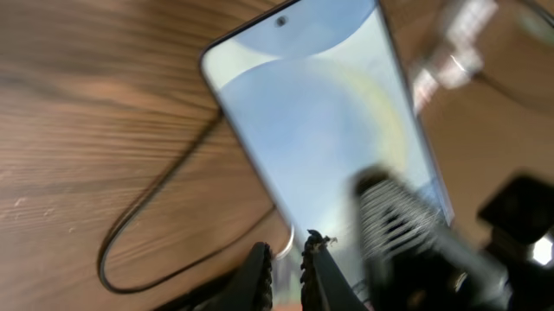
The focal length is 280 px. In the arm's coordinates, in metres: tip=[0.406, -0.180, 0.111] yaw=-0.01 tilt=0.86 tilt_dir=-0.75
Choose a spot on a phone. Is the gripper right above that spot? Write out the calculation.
Phone: pixel (358, 130)
Going straight down, the gripper lands at: (125, 72)
Offset right in the picture ~ 0.063 m
Offset up in the picture ~ 0.000 m
Picture right, in the arm's axes = (cos(yaw), sin(yaw)) = (cos(-0.01), sin(-0.01)) = (1.000, -0.010)
Picture up, in the arm's axes = (-sin(yaw), cos(yaw)) = (0.010, 1.000)
Move = offset right * picture right + offset up * picture up = 0.063 * (1.000, -0.010) + 0.000 * (0.010, 1.000) = (0.063, -0.001) m
Goal = tip + move = (0.406, -0.180) + (0.063, -0.001) = (0.469, -0.181) m
Length of the move = sqrt(0.063**2 + (-0.001)**2) = 0.063 m
Lined up (within 0.02 m)? 0.063 >= 0.02, so no
